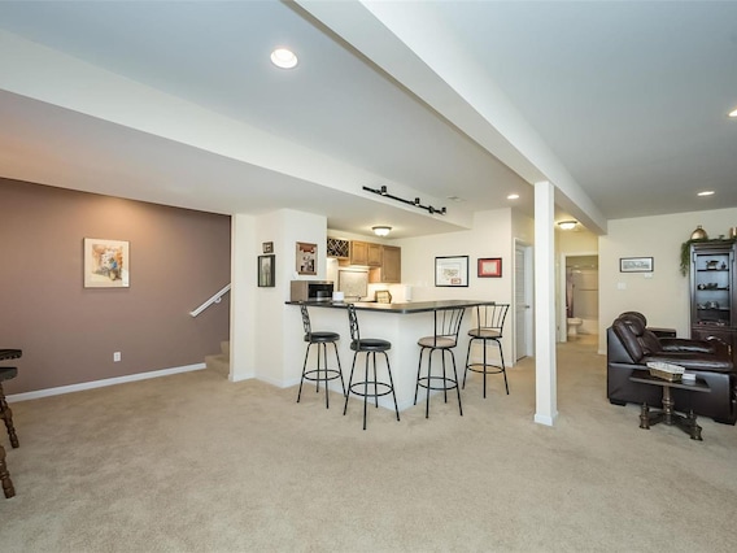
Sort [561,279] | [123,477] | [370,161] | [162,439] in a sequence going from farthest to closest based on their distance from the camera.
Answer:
[561,279]
[370,161]
[162,439]
[123,477]

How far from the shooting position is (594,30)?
178 centimetres

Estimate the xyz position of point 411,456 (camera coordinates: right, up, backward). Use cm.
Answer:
(31, -131, -263)

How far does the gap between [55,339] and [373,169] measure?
4071mm

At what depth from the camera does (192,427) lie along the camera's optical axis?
3094 mm

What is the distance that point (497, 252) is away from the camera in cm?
576

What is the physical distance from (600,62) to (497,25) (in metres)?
0.73

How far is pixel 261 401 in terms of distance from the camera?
12.5 feet

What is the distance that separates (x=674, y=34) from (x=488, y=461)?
8.77 feet

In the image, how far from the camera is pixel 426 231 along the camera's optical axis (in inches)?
245

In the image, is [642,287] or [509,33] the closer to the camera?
[509,33]

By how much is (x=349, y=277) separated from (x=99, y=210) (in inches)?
150

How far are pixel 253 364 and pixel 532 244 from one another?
4950 mm

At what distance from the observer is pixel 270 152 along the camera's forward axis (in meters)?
2.90

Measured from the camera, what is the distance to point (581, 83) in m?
2.24

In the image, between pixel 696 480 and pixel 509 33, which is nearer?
pixel 509 33

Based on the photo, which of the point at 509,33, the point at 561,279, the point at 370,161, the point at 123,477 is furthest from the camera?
the point at 561,279

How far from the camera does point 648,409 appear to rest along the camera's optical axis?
130 inches

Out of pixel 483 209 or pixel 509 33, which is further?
pixel 483 209

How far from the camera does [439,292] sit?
6449 millimetres

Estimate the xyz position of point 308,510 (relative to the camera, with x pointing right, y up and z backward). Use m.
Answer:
(-0.34, -1.30, -1.99)

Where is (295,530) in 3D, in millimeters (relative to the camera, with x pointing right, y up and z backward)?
(-379, -1303, -1833)

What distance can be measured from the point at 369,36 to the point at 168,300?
15.3ft
